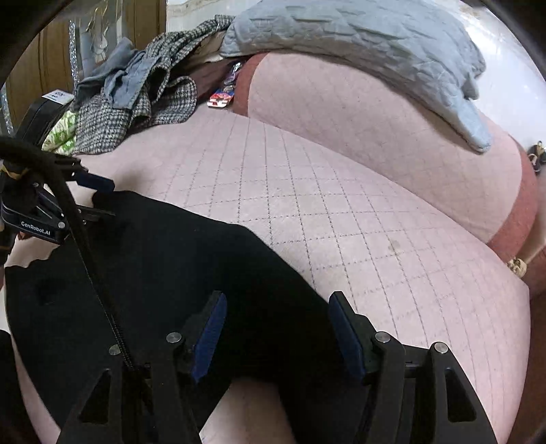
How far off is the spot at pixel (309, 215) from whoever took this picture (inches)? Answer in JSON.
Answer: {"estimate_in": 9}
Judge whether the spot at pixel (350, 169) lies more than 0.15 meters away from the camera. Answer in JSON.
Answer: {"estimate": true}
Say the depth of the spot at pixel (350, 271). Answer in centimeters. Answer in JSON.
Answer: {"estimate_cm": 19}
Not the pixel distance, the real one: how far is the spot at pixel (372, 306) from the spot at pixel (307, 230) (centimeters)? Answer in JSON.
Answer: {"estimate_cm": 10}
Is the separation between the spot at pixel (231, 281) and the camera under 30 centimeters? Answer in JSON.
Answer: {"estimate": true}
